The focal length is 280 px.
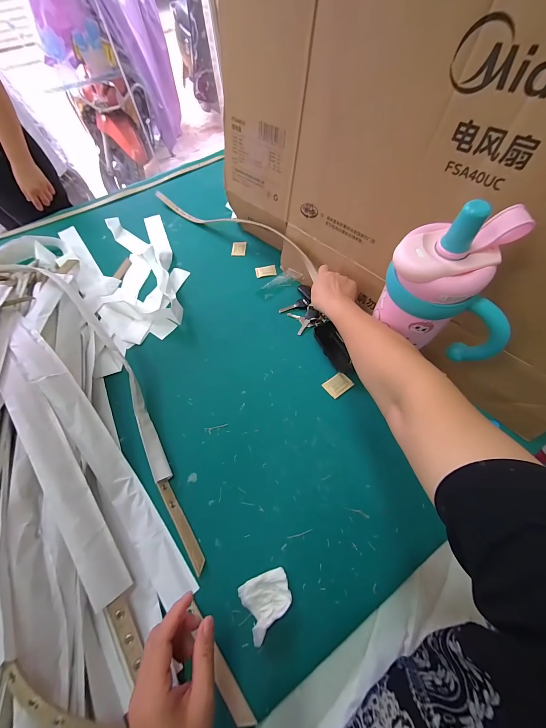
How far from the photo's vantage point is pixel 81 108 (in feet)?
6.411

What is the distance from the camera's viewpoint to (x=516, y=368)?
408 millimetres

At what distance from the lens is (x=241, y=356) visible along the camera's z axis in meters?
0.557

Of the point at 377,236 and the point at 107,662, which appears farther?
the point at 377,236

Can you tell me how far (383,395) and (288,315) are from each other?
0.333m

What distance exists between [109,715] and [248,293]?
0.652 m

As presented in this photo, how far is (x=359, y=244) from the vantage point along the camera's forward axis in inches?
19.57

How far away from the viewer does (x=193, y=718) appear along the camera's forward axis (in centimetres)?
23.3

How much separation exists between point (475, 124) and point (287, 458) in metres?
0.498

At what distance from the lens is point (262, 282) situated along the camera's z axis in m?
0.660

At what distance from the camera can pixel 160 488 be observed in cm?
42.3

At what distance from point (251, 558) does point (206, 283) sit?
22.00 inches

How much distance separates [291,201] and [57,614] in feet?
2.349

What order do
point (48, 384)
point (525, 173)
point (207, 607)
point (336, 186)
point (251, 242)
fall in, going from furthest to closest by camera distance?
point (251, 242)
point (336, 186)
point (48, 384)
point (207, 607)
point (525, 173)

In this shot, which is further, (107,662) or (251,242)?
(251,242)

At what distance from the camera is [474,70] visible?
303mm

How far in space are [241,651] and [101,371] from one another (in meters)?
0.497

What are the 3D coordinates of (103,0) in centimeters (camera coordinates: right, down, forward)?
(-99.0, -212.5, 161.5)

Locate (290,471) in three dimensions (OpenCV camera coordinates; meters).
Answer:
(0.028, 0.171, 0.437)

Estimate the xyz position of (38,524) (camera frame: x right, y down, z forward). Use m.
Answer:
(-0.292, 0.200, 0.344)

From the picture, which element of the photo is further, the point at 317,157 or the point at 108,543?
the point at 317,157

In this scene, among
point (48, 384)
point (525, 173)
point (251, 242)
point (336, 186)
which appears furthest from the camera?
point (251, 242)

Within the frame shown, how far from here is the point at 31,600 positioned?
11.53 inches
